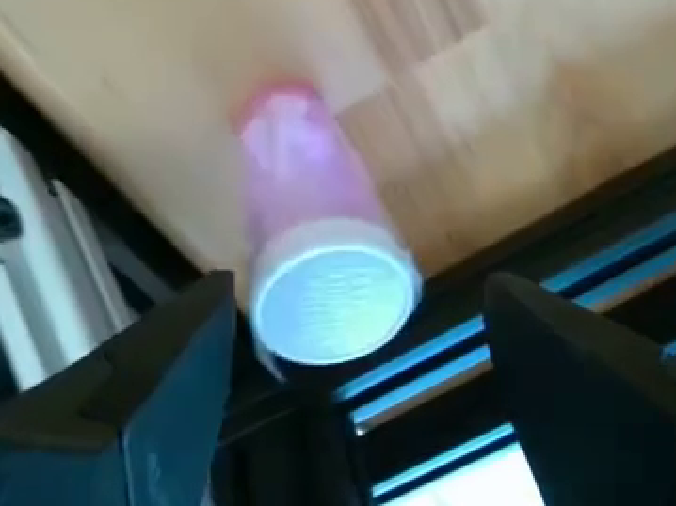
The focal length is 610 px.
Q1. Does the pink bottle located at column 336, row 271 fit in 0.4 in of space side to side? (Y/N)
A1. N.

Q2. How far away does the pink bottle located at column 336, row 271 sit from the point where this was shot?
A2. 92 mm.

